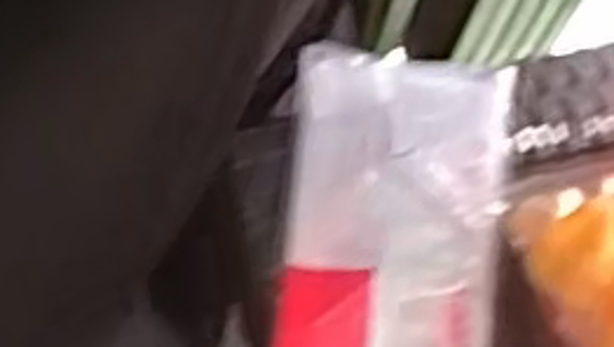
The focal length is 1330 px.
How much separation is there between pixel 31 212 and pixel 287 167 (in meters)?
0.141

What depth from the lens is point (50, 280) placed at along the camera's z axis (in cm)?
62.0

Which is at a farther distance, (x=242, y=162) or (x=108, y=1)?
(x=242, y=162)

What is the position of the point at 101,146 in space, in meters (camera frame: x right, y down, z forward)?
(-0.097, -0.013, 0.624)

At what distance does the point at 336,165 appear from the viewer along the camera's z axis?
2.270 feet

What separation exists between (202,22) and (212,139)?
0.055m

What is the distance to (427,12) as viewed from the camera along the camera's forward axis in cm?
96.1

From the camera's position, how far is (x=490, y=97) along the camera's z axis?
711 mm

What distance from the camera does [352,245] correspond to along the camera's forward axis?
2.209 ft

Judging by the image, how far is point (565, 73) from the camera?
0.735 metres

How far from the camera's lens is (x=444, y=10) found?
0.963 m

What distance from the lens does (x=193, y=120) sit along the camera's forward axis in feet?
2.065

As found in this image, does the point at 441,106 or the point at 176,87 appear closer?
the point at 176,87

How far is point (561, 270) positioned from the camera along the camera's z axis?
64.4 centimetres

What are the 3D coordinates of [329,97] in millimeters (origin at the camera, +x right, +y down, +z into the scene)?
(12, -40, 712)

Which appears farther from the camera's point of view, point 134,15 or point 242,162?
point 242,162

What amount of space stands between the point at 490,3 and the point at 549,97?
237mm

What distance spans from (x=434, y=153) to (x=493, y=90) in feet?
0.164

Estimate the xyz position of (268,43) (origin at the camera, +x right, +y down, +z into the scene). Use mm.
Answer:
(-19, -62, 643)

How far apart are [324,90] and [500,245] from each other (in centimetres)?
12.6

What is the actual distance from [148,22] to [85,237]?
10.6 centimetres
